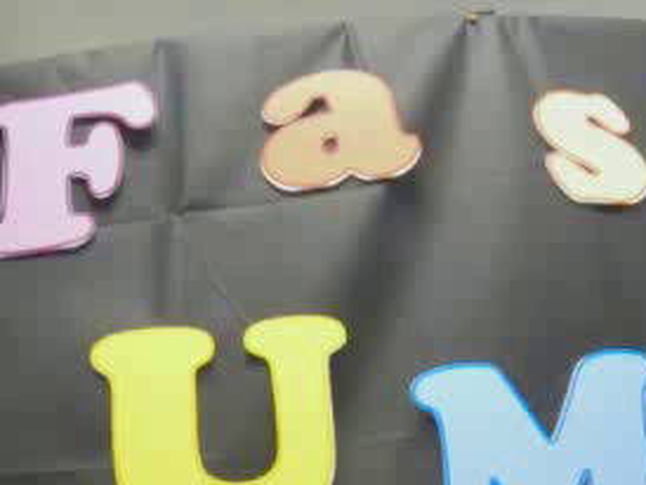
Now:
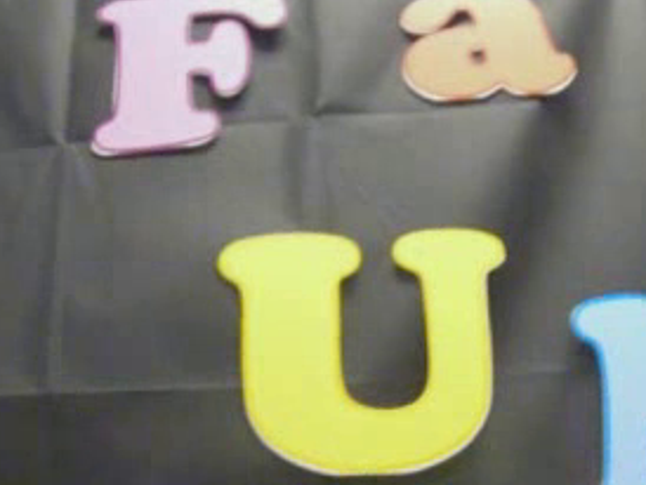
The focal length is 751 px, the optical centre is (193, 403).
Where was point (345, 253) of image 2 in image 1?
[200, 343]
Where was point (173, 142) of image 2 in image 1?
[52, 244]
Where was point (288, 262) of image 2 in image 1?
[149, 354]
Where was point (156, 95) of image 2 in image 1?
[38, 199]
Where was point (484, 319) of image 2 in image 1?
[327, 396]
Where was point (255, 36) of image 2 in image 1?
[128, 136]
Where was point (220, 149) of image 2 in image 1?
[95, 248]
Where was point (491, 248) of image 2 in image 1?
[333, 331]
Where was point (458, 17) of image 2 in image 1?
[315, 105]
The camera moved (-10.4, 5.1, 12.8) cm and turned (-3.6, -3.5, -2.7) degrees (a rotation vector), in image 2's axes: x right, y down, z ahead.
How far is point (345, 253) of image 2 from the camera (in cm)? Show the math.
Same point in image 1: (200, 343)
Lens distortion: too large to triangulate
Depth by eye ≈ 88.4 cm
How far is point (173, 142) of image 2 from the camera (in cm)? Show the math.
Same point in image 1: (52, 244)
Lens distortion: too large to triangulate
Depth by eye ≈ 100.4 cm
